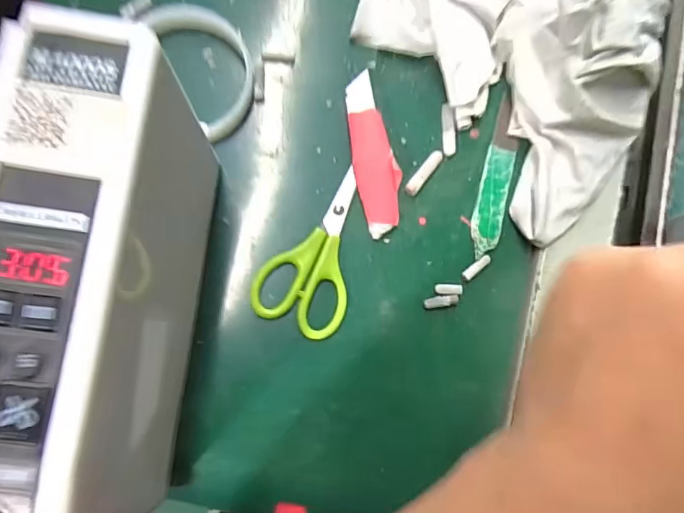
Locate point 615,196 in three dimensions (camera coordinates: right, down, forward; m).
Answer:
(0.182, -0.040, 0.350)

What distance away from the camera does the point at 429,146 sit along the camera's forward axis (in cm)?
35.1

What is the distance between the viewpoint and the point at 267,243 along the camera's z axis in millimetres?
345

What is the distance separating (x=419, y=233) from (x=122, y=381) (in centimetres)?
20.4

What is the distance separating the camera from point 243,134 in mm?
341

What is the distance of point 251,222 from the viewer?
1.114 feet

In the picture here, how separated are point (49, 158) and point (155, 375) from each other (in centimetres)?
11.3

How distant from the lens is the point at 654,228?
374mm

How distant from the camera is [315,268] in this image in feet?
1.069

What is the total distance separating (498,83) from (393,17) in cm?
8.3

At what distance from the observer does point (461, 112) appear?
0.343 meters

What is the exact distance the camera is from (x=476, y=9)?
1.106 ft

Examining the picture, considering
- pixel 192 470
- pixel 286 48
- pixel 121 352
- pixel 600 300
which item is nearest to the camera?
pixel 600 300

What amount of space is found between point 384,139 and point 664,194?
210mm

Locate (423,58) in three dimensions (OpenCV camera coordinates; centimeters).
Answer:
(5.5, -13.4, 35.5)

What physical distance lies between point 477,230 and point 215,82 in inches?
7.74

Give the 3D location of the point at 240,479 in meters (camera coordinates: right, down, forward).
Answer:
(-0.060, 0.133, 0.313)

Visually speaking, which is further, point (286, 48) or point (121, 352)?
point (286, 48)

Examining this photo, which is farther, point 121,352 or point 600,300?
point 121,352

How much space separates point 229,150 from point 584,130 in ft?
0.746

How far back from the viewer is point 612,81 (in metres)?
0.339

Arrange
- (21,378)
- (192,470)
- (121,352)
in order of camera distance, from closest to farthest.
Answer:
(21,378) < (121,352) < (192,470)

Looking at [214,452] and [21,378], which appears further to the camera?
[214,452]
